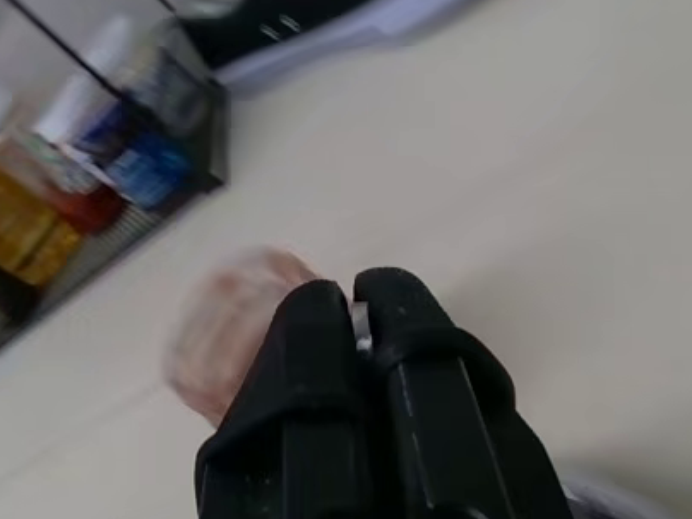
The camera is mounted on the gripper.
1. what depth is the point at [65, 96] at
Report lengths in inches. Tell me briefly.
About 19.1 inches from the camera.
2. What distance is the point at [586, 449] from the camera at in inches? Tell me briefly.
Roughly 7.8 inches.
3. How far is it from the point at [447, 5] over to the point at [391, 348] in inches? Tell me briefly.
It comes to 14.0 inches.
4. Less than 2 inches between the lens and the point at [321, 353]?
no
5. Is the camera closer to the point at [447, 5] than to the point at [7, 119]?
yes
6. Along the viewing direction, how far away is the point at [391, 348] in inches? Tell me briefly.
It's about 2.9 inches away.
7. Find the depth of the point at [322, 286]. Report lengths in inches. Tell me briefly.
3.5 inches, roughly.
8. how far is it the point at [322, 286] to the point at [321, 353]
Report lengths in inches. Tell me briefly.
About 0.8 inches.
